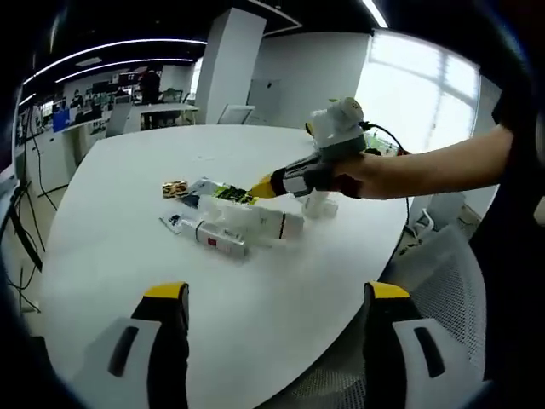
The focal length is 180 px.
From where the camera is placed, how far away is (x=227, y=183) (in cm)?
45.3

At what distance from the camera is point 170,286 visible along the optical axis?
8.7 cm

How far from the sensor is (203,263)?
242 millimetres

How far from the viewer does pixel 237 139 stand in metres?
0.83

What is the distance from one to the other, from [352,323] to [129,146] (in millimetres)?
929

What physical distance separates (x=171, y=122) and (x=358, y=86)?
3.48 meters

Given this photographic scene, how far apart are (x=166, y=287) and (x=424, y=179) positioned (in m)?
0.30

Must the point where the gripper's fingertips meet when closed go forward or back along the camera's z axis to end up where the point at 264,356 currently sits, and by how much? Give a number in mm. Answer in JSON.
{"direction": "forward", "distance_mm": 25}

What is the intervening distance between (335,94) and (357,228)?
267.0 cm

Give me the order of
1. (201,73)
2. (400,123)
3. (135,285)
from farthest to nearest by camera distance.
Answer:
(201,73), (400,123), (135,285)

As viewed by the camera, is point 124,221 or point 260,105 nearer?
point 124,221

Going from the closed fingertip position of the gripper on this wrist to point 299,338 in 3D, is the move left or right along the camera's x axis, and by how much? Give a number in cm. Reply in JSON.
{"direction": "right", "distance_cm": 3.1}

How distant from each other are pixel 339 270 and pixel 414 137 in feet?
8.00

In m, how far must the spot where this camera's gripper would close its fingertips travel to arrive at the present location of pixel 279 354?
0.13

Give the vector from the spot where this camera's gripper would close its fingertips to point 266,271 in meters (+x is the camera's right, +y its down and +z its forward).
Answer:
(-0.013, 0.051, 0.134)

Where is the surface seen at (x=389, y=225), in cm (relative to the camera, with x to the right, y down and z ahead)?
(33.5, 6.3, 45.6)

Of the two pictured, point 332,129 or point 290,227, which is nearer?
point 332,129

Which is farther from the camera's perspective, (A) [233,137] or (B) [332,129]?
(A) [233,137]

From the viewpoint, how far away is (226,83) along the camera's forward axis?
2.37 m

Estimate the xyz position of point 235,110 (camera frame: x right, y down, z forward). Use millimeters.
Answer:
(-312, -709, 1208)

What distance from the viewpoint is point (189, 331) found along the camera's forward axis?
152mm

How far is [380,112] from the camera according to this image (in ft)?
6.42

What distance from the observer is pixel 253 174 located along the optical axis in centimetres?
53.1

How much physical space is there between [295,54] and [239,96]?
4.431 feet

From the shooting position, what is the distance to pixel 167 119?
8.856 ft

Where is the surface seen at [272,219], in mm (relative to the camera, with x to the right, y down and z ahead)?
(-6, 24, 280)

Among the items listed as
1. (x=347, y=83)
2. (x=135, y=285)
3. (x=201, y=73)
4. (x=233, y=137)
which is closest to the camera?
(x=135, y=285)
